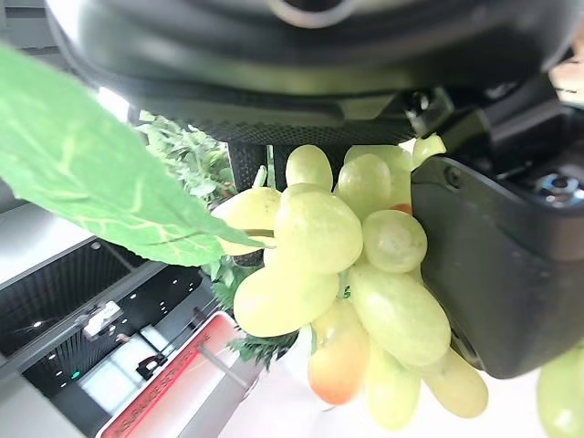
> What's the z-distance of the spot at <454, 178> from the camera? Report lengths in cm.
6.2 cm.
> Say whether the spot at <481, 263> is located less than 4 cm from the camera that shot this. (Y/N)
N.
> In terms of distance from the camera, does the spot at <156, 78> exceed the spot at <480, 380>? (Y/N)
N.
> Say whether the spot at <468, 247> is located less than 20 cm from the camera that shot this. (Y/N)
Y.
> Along the viewing direction, how far away is the spot at <330, 211>? Report lengths in cm.
7.3 cm.
> How far does the camera sit from the spot at <403, 126>? Report lengths in cm.
7.4 cm.
> What distance is there between the spot at <480, 380> and the spot at <468, 247>? Report lengths in cm.
4.8 cm.
